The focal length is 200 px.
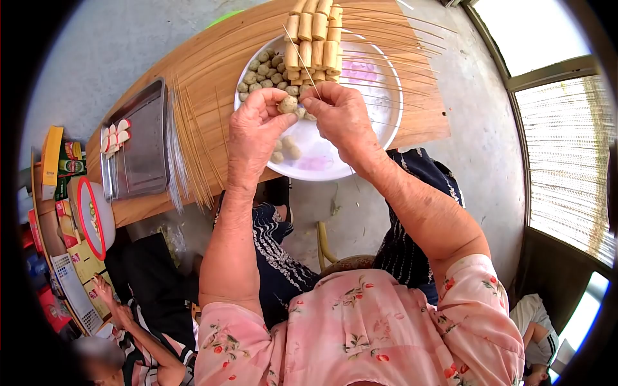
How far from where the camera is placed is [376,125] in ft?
1.287

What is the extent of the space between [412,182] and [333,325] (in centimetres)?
22.3

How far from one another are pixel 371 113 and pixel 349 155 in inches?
8.87

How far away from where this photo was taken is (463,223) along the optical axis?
0.649 feet

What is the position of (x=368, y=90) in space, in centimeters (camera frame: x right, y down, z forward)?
(10.1, -21.1, 38.0)

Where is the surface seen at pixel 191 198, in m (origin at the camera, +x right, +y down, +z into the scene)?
(-0.337, 0.023, 0.437)

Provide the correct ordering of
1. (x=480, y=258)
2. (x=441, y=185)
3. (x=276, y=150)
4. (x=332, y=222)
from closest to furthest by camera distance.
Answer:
(x=480, y=258), (x=441, y=185), (x=276, y=150), (x=332, y=222)

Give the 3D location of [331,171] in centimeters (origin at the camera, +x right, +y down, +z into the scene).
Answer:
(2.1, -3.7, 41.5)

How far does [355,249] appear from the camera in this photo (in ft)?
2.489

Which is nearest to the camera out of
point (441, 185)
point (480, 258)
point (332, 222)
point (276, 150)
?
point (480, 258)

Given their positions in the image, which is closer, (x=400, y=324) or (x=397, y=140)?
(x=400, y=324)

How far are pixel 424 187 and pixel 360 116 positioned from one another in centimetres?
11.3

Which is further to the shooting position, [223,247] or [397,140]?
[397,140]

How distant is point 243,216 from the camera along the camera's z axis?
0.239 meters

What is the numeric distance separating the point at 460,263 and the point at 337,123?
22.6cm

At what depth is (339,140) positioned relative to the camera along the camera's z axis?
20.8 cm

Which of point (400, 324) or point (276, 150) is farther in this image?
point (276, 150)

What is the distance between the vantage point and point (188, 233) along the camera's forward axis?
2.585ft

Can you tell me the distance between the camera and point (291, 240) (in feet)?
2.515

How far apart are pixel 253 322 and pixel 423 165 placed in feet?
1.235

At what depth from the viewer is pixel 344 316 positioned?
0.861 ft

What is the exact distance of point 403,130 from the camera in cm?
39.4

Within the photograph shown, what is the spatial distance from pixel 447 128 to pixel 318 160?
324 millimetres
